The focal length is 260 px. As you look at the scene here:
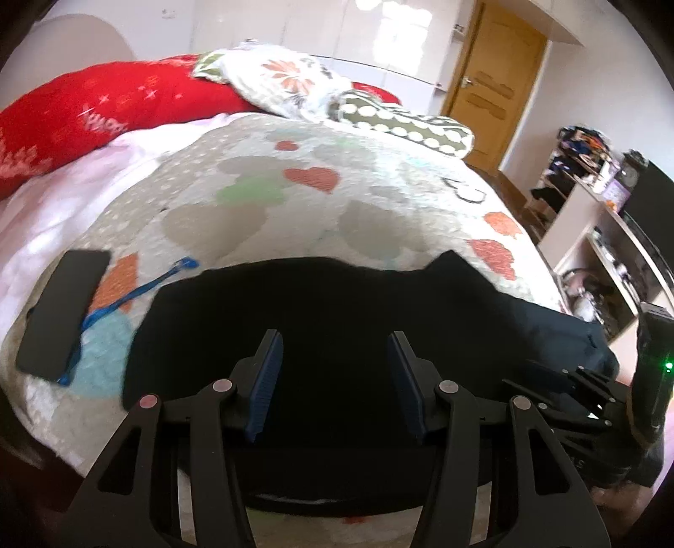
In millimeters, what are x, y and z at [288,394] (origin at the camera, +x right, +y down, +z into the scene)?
(-27, 71, 143)

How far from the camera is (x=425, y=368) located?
0.086m

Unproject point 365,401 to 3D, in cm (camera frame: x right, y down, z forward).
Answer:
(2.0, 7.8, 14.9)

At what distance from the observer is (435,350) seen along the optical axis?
0.609 ft

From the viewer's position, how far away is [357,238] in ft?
0.959

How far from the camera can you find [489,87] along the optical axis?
6.003 ft

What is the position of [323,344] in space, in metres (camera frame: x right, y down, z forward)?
(-0.007, 0.045, 0.168)

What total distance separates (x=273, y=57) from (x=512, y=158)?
2.931 metres

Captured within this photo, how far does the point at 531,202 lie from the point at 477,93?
1.304m

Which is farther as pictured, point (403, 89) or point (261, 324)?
point (403, 89)

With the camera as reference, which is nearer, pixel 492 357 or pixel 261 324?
pixel 261 324

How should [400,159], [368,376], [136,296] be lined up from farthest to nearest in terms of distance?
1. [400,159]
2. [136,296]
3. [368,376]

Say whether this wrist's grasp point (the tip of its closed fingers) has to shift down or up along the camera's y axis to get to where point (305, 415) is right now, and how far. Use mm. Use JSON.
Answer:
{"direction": "down", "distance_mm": 47}

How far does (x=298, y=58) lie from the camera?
1.978 feet

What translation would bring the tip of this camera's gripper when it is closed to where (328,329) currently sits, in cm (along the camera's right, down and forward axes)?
(-0.3, 0.2, 4.6)

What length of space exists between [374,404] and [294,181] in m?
0.319

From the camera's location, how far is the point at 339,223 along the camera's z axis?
0.308m

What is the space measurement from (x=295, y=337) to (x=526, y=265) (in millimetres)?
382

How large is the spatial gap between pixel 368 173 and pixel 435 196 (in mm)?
126

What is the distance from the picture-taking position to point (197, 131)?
443 millimetres

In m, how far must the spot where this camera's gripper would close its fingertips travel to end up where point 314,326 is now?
0.046

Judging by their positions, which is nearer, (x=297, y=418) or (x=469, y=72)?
(x=297, y=418)

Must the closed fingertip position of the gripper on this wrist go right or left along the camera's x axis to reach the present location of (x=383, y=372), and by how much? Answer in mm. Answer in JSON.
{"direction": "right", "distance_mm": 34}

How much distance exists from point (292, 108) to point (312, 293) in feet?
1.955

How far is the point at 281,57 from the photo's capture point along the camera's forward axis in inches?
22.11

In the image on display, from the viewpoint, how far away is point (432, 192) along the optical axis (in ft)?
1.409

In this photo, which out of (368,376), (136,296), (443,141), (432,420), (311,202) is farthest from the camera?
(443,141)
